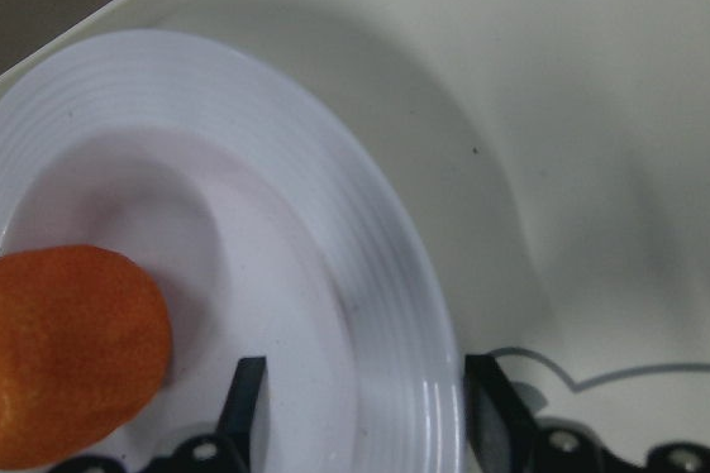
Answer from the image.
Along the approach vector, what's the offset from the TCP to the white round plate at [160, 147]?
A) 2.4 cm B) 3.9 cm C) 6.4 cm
B) 3.9 cm
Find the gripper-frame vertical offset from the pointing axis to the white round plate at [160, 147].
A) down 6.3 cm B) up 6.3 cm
B) up 6.3 cm
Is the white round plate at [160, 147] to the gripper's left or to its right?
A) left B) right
A) left
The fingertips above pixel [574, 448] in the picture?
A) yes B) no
A) yes
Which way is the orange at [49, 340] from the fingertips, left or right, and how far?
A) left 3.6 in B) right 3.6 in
A) left 3.6 in
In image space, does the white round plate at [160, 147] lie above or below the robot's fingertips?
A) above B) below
A) above
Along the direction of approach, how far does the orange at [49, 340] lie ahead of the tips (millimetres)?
13 mm
